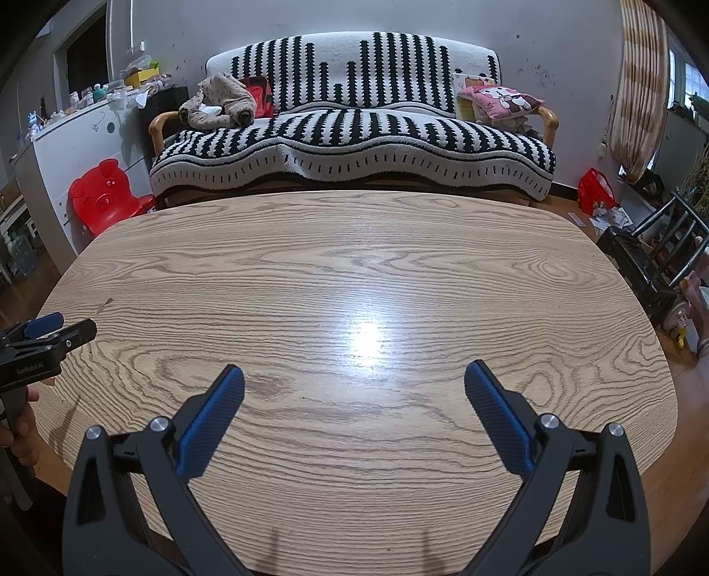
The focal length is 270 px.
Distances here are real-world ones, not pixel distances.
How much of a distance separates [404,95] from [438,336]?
4.202 ft

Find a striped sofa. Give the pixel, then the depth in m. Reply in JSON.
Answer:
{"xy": [355, 138], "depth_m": 0.783}

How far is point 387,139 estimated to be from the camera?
77.5 cm

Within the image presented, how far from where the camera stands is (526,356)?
0.234 metres

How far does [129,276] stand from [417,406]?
1.494 feet

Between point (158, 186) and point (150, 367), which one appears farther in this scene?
point (158, 186)

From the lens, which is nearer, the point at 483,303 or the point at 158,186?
the point at 483,303

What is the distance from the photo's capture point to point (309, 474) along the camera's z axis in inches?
6.63

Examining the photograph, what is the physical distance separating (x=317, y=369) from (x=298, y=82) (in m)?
1.380

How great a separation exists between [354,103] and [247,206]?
989 millimetres

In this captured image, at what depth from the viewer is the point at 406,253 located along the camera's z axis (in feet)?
1.140

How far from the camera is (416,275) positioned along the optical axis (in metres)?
0.317

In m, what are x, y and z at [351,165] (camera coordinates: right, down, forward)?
(-0.014, -0.412, 0.825)

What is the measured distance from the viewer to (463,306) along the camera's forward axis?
11.11 inches

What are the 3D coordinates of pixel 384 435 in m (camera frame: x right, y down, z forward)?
(0.022, 0.114, 0.191)

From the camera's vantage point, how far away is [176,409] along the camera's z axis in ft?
0.641

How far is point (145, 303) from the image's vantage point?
0.288 metres
